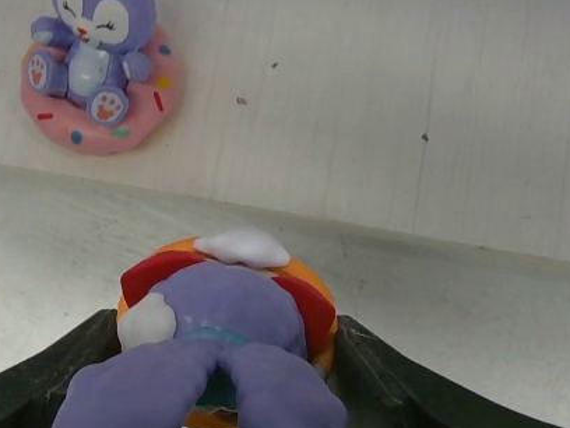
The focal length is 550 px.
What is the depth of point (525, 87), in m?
0.217
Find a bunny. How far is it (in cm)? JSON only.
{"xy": [104, 23], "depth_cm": 18.5}
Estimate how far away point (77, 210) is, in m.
0.285
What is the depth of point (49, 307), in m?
0.277
